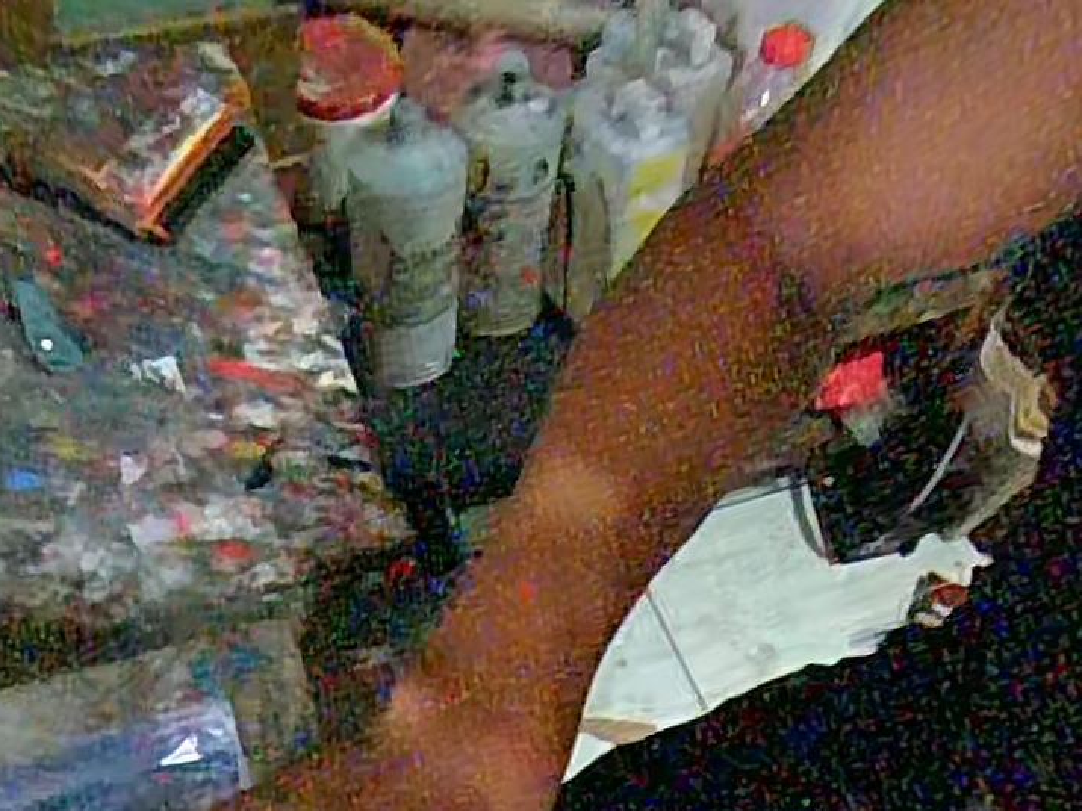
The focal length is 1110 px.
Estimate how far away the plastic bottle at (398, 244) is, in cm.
80.9
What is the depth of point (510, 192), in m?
0.799
